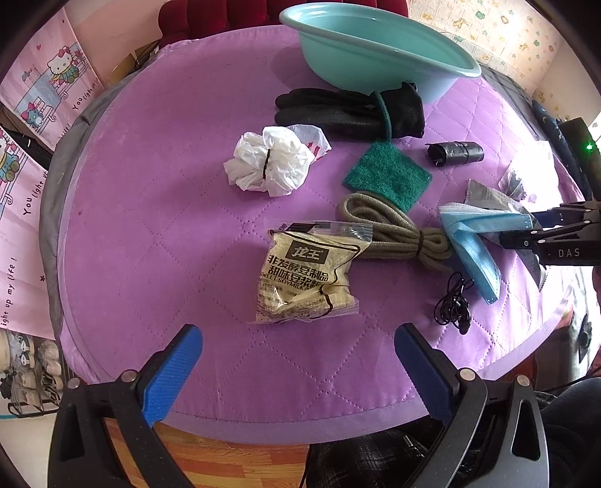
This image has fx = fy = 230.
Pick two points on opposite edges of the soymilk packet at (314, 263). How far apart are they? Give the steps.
Physical size ~ 6.4 cm
Edges: (314, 221), (314, 319)
Size in pixels = 319 - 221 = 98 px
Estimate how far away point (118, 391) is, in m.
0.053
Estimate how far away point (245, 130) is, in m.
0.210
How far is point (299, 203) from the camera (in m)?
0.188
